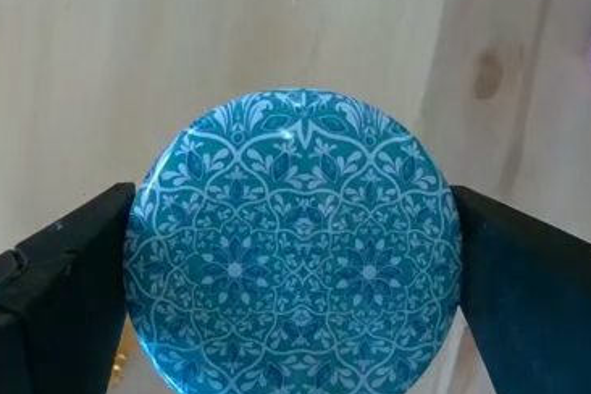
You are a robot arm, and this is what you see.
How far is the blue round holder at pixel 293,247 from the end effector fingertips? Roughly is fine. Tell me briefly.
My estimate: 2 cm.
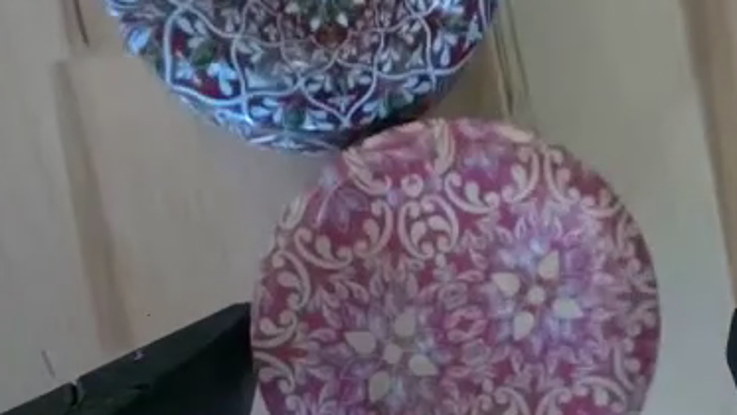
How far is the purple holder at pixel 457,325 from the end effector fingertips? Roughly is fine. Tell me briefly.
My estimate: 2 cm.
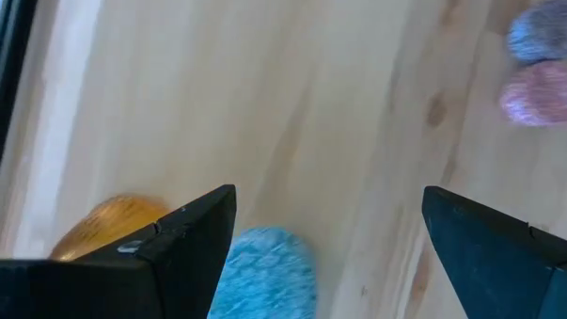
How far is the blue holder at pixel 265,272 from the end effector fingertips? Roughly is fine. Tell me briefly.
My estimate: 7 cm.
